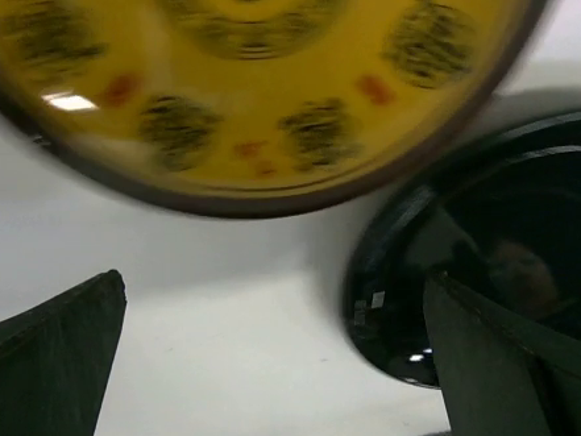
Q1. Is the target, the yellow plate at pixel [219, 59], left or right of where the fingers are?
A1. Confirmed: left.

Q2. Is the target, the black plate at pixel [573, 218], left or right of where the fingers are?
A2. Confirmed: right.

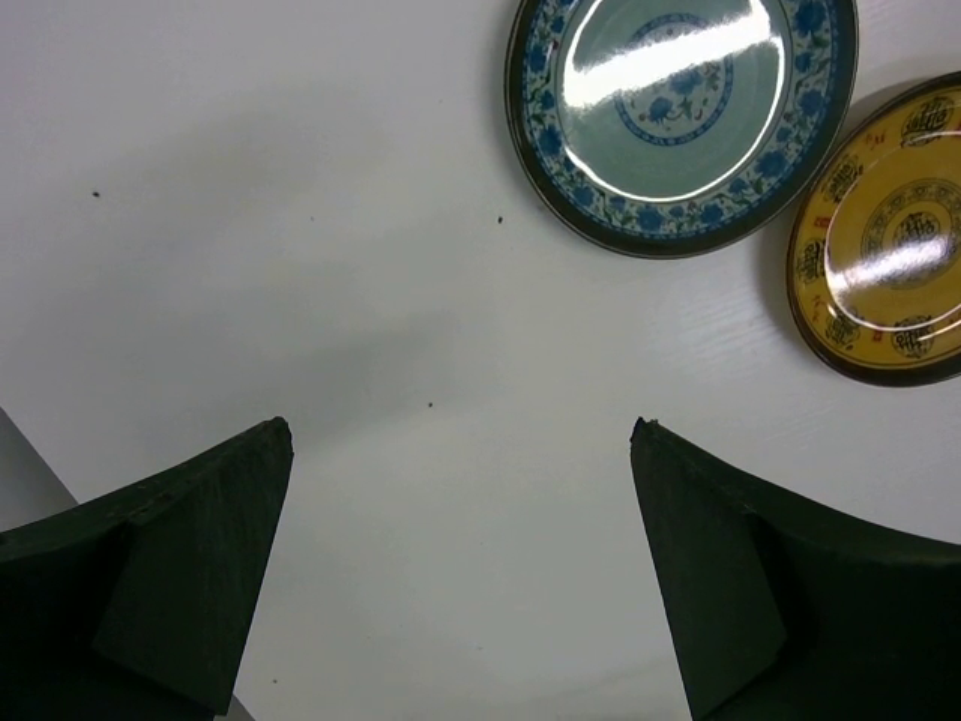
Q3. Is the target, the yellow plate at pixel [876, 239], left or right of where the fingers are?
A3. Confirmed: right.

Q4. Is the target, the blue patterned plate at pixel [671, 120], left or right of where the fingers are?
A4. Confirmed: right.

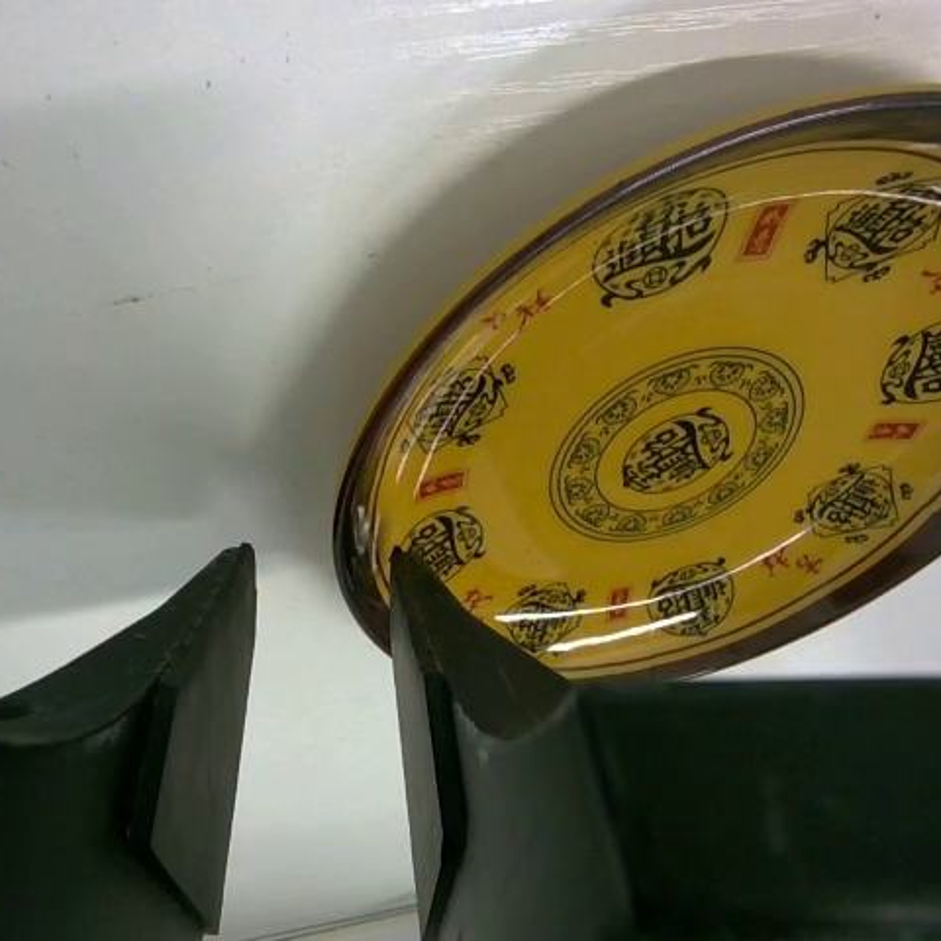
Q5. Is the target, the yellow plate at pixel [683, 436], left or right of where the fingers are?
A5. Confirmed: right.

